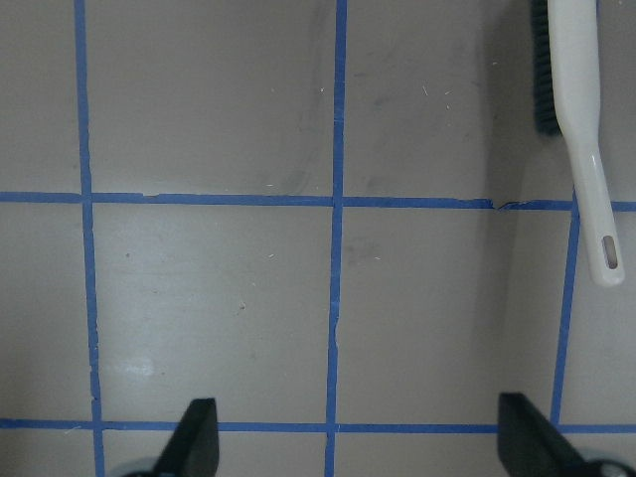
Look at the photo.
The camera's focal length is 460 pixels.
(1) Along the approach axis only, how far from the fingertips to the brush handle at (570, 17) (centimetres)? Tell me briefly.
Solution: Close to 24.8 centimetres.
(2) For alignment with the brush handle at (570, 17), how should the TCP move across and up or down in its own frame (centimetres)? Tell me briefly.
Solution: Roughly 19.4 centimetres to the right and 21.9 centimetres up.
